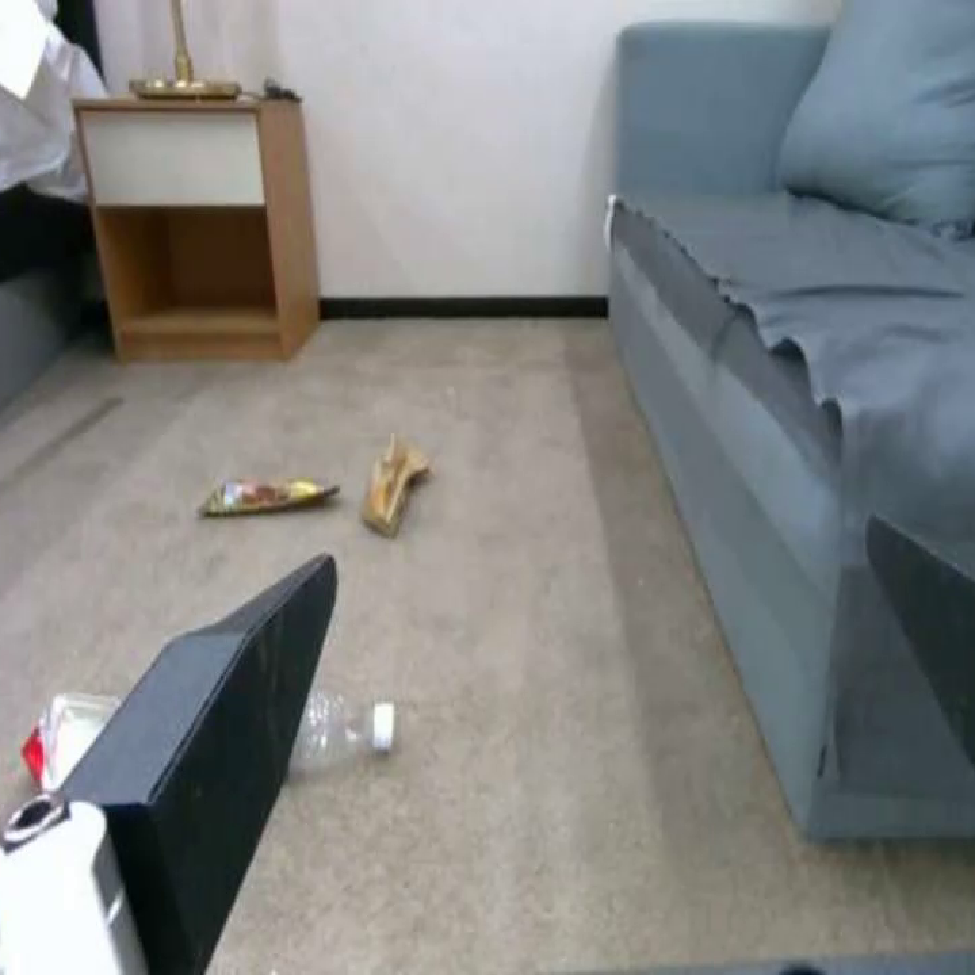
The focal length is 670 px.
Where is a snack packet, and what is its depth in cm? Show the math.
Location: (267, 497)
Edge pixels: (206, 500), (337, 489)
Apparent size = √((337 − 206)² + (500 − 489)²) = 131 px
Actual size ≈ 20.0 cm
Depth = focal length × actual size ÷ apparent size = 670 × 20.0 ÷ 131 = 102.3 cm
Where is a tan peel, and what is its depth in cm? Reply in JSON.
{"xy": [393, 484], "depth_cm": 101.2}
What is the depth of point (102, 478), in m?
1.10
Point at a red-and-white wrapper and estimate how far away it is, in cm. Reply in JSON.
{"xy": [64, 733], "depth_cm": 60.4}
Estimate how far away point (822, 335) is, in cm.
53.3
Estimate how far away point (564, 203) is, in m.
1.84
